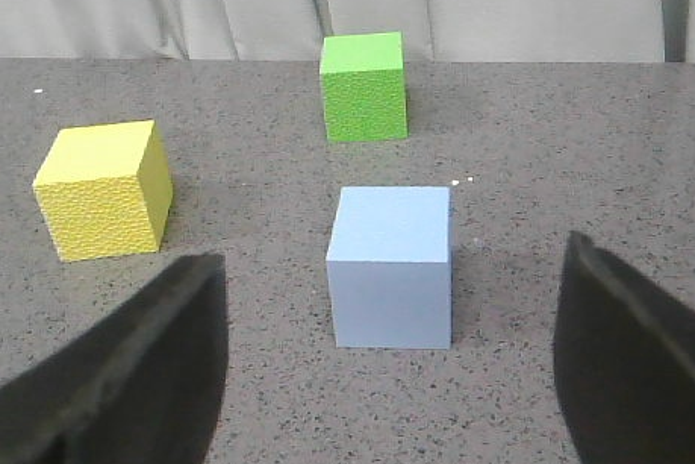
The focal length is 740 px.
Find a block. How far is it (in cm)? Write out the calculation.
Position in the image: (102, 185)
Edges: (36, 198), (170, 183)
Apparent span = √((170 − 36)² + (198 − 183)²) = 135 px
True span ≈ 8.3 cm
Distance from the camera = focal length × true span / apparent span = 740 × 8.3 / 135 = 45.5 cm
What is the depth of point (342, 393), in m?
0.367
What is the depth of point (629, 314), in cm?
9.1
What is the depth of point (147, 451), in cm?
8.2
